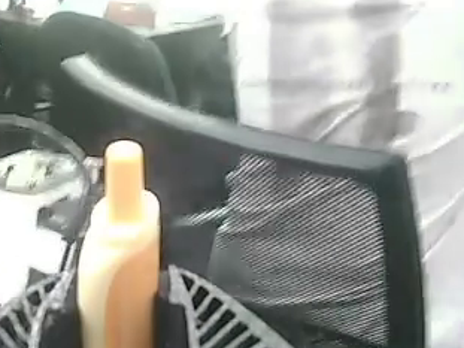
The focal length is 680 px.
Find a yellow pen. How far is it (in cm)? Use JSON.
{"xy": [121, 253], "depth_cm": 11.9}
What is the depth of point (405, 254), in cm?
57.0
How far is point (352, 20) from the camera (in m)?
0.680
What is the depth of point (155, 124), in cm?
66.6
